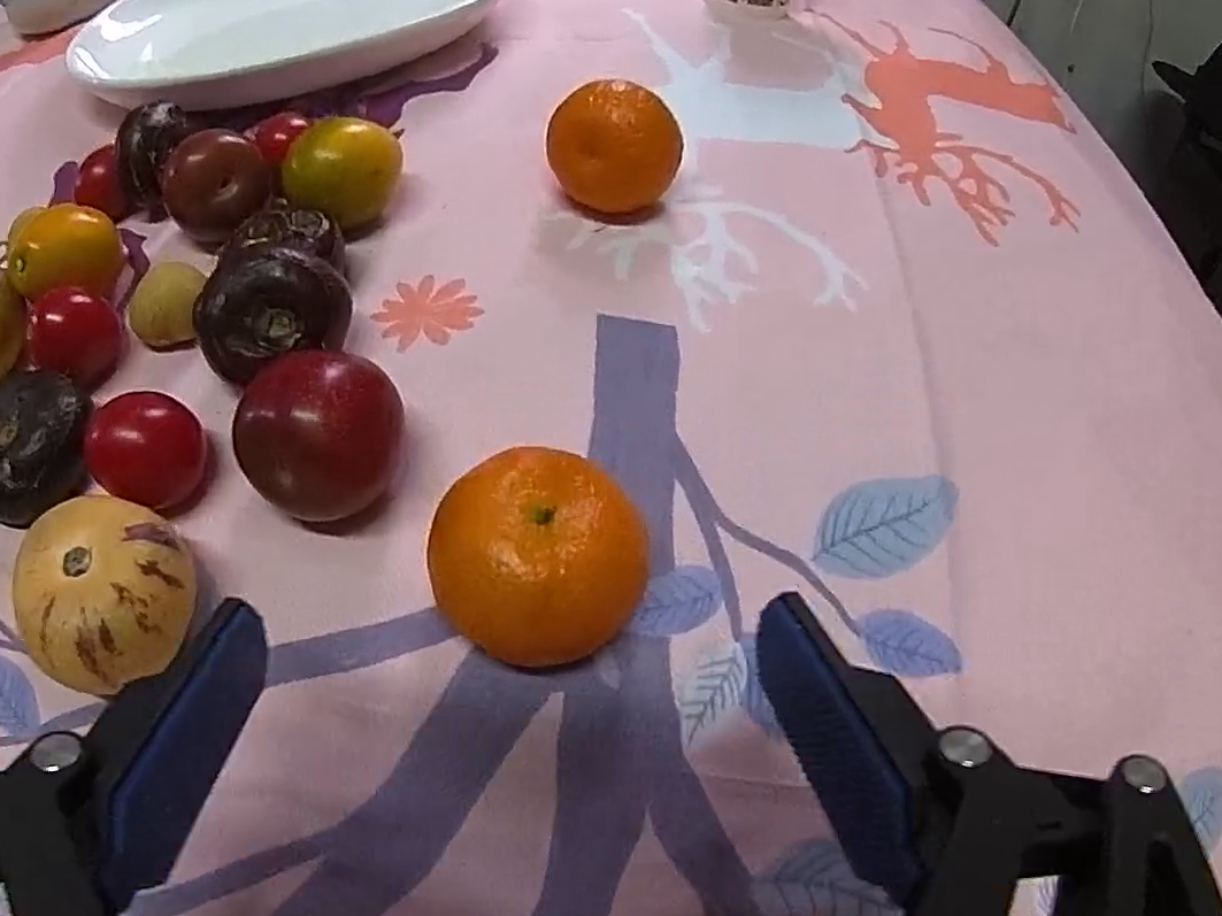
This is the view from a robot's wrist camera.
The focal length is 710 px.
**What's the minimum gripper opening that fits around the bright orange mandarin @ (538, 548)? Tell me briefly.**
Looks like 0.042 metres.

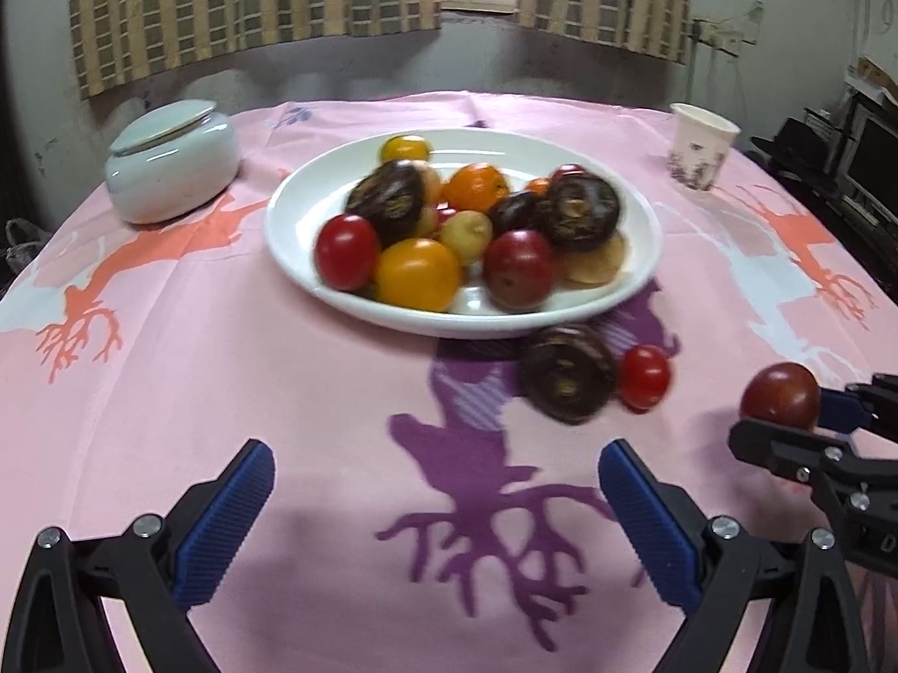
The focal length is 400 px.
**What's the minimum gripper opening that fits around the small red tomato @ (345, 246)? Tell me briefly.**
Looks like 0.027 metres.

